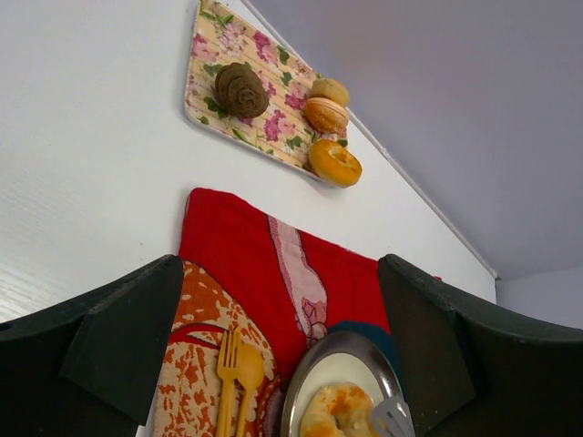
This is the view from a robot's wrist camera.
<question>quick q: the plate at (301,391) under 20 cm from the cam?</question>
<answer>no</answer>
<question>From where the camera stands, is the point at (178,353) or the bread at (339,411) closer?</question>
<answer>the point at (178,353)</answer>
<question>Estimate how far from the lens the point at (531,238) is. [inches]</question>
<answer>33.6 in</answer>
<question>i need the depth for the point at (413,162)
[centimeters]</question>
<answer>76.7 cm</answer>
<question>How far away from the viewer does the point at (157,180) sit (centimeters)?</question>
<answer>37.0 cm</answer>
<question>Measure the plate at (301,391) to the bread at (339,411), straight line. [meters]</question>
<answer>0.055 m</answer>
